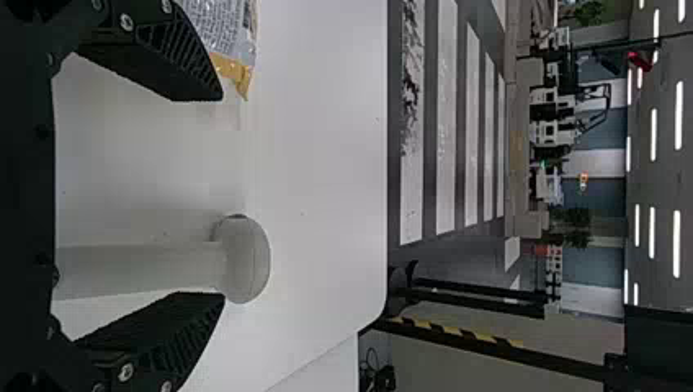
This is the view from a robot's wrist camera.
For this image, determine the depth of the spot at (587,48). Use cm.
537.2 centimetres.

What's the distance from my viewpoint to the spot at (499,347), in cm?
125.0 centimetres.

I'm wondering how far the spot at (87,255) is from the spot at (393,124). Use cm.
223.3 centimetres.

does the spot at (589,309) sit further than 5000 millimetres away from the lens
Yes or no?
Yes.

